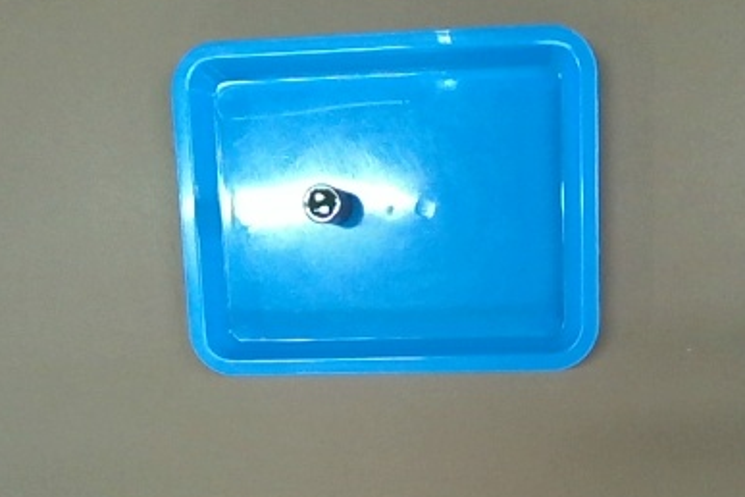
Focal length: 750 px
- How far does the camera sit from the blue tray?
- 24.1 inches.
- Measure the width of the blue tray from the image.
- 13.1 inches.
